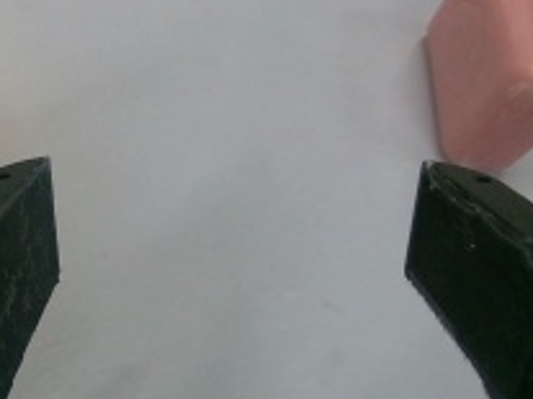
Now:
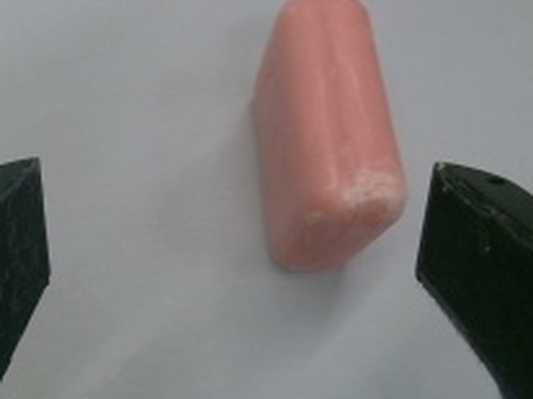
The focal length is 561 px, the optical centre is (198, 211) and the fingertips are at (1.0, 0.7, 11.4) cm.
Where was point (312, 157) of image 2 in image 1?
[517, 44]
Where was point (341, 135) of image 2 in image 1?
out of view
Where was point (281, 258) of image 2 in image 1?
[454, 152]
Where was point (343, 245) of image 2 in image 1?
[531, 126]
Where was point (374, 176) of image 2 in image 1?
out of view
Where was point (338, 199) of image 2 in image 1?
out of view
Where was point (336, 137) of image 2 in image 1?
out of view
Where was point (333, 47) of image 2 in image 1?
out of view
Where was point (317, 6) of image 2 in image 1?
out of view
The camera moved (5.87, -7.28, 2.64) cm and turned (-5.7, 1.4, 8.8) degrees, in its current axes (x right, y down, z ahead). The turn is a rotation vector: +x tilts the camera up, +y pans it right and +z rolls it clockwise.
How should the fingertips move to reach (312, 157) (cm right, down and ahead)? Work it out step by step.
Match in image 1: (517, 44)
Lens distortion: small
With the camera's turn undone = (517, 44) rotated by (5.7, -1.4, -8.8) degrees = (477, -64)
Parallax in y = -64 - 157 = -221 px
Pixels from centre = -64 - 211 = -275 px
Depth = (focal length × move down - pixels from centre × move ahead) / parallax = (561 × (-7.28) - (-275) × 2.64) / (-221) = (-4084.08 - (-726)) / (-221) = -3358.08 / (-221) = 15.2 cm
Right of the camera = (x - centre x) × depth / focal length = (312 - 198) × 15.2 / 561 = 3.1 cm
Down from the camera = (y - centre y) × depth / focal length = (157 - 211) × 15.2 / 561 = -1.5 cm
From the fingertips = (right, down, depth) - fingertips = (3.1, -1.5, 15.2) - (1.0, 0.7, 11.4) = (2.1, -2.2, 3.8) cm
Between the fingers? no
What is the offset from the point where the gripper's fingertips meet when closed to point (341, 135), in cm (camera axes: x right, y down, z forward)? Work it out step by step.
Match in image 1: out of view, so can't triangulate
Estimated depth ≈ 15.1 cm
Right of the camera = (x - centre x) × depth / focal length = (341 - 198) × 15.1 / 561 = 3.8 cm
Down from the camera = (y - centre y) × depth / focal length = (135 - 211) × 15.1 / 561 = -2.0 cm
From the fingertips = (right, down, depth) - fingertips = (3.8, -2.0, 15.1) - (1.0, 0.7, 11.4) = (2.8, -2.7, 3.7) cm
Between the fingers? no
